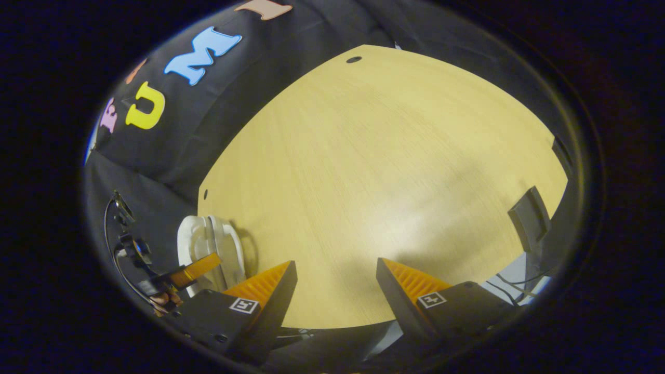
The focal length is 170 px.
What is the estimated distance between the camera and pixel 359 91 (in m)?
0.302

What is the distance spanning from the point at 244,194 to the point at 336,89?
0.387m

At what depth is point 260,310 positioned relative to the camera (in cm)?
6.9

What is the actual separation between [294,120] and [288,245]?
13.40 inches

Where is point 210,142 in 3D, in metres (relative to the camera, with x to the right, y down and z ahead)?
(-0.592, -0.350, 0.660)

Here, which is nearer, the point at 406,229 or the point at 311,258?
the point at 406,229

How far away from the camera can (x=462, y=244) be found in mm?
157

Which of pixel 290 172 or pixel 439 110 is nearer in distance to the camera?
pixel 439 110

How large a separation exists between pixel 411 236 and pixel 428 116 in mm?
221

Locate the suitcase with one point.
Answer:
(208, 246)

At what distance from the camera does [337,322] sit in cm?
20.7

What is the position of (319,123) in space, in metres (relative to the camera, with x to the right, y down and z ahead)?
(-0.018, -0.197, 0.335)

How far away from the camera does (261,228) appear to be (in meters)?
0.340

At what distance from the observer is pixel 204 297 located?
0.206 ft

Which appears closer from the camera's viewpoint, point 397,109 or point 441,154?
point 441,154

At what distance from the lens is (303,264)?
266 mm

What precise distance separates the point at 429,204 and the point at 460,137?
131 millimetres

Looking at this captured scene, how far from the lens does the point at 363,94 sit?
294 mm
